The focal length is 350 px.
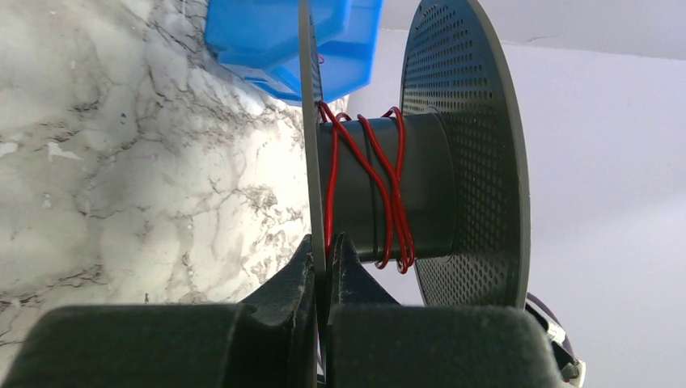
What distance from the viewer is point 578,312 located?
28.00 inches

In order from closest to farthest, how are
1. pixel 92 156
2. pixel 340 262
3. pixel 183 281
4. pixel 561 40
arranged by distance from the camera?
pixel 340 262
pixel 92 156
pixel 183 281
pixel 561 40

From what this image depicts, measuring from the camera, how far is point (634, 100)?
2.463ft

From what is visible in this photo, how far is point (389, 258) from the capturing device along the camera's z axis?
0.552 feet

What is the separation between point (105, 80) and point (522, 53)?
0.887 meters

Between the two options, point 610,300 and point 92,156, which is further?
point 610,300

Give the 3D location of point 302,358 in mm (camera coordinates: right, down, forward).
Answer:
(-8, 28, 61)

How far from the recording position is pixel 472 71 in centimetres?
14.3

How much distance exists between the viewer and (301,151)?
55.9 centimetres

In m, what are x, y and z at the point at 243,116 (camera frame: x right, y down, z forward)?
(-0.104, -0.082, 0.353)

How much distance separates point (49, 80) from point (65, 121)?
0.067 feet

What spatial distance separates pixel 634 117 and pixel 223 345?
972 mm

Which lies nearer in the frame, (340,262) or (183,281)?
(340,262)

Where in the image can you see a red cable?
(380, 185)

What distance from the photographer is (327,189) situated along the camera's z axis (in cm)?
15.4

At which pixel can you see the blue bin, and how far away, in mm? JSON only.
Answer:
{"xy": [259, 40], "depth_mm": 254}

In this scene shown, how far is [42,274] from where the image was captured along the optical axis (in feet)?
0.586

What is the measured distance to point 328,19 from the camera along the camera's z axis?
239mm

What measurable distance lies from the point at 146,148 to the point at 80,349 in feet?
0.770
